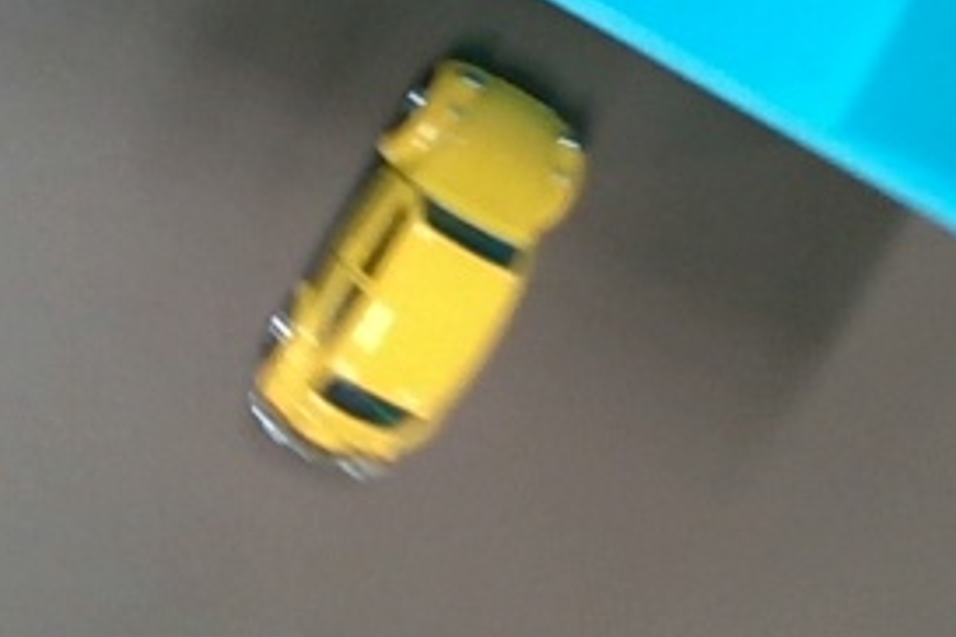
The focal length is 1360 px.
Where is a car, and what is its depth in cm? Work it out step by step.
Location: (407, 299)
Edge pixels: (309, 456), (528, 90)
Span in pixels = sqrt((528 - 309)^2 + (456 - 90)^2) = 427 px
Real span ≈ 11.4 cm
Depth = focal length * real span / span in pixels = 1360 * 11.4 / 427 = 36.3 cm
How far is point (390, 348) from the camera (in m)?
0.338
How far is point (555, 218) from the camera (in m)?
0.371
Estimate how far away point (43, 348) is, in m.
0.346
